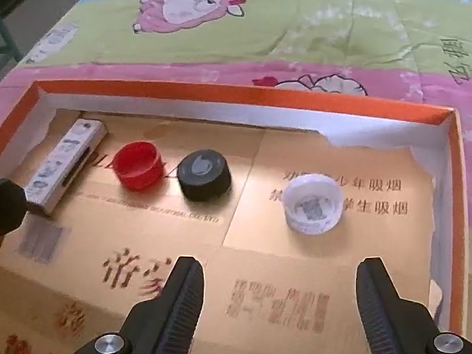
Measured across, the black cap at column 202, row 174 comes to 3 centimeters.
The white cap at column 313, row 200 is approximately 3 centimeters in width.
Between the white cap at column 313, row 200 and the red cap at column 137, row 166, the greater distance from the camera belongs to the red cap.
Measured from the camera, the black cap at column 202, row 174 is 21 centimeters away.
